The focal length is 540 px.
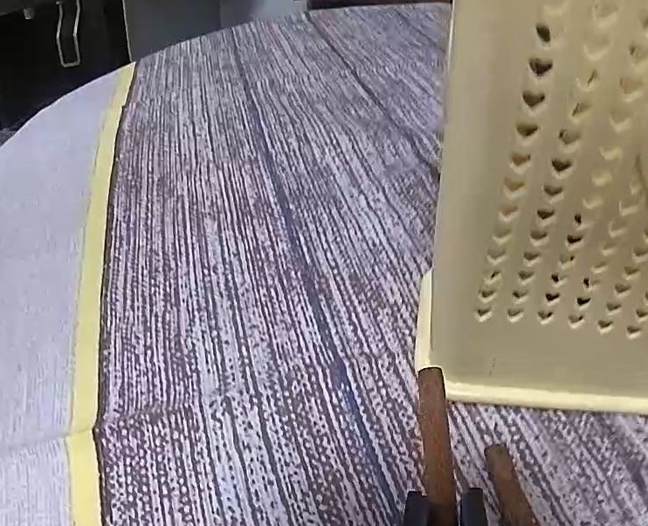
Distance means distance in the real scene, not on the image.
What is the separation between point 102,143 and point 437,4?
38.3 centimetres

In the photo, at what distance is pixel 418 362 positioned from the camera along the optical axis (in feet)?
0.564

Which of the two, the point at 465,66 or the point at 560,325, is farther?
the point at 560,325

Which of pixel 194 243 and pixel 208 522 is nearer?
pixel 208 522

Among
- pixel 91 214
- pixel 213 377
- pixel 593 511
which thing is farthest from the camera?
pixel 91 214

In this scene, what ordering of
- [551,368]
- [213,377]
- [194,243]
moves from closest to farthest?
[551,368]
[213,377]
[194,243]

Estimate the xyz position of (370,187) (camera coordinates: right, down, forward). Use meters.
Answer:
(0.021, -0.036, 0.254)

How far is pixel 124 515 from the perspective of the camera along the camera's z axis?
0.140m

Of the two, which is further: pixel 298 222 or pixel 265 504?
pixel 298 222

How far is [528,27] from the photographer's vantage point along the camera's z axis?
8.4cm

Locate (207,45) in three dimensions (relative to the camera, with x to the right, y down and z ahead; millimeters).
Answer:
(-109, -193, 441)

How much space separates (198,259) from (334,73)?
8.00 inches

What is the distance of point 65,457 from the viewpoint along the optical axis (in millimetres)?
154

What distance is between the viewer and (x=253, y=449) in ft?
0.505

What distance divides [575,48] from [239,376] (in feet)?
0.456

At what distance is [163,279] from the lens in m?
0.215

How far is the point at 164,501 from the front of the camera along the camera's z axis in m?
0.143

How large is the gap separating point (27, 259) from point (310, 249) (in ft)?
0.463

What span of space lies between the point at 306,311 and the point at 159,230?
0.090 metres

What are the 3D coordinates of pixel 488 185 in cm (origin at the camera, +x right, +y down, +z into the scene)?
(3.4, -1.7, 11.0)

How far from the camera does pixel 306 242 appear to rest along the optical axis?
224 mm

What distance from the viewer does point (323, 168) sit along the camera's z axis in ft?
0.883

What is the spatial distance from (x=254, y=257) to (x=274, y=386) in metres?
0.067
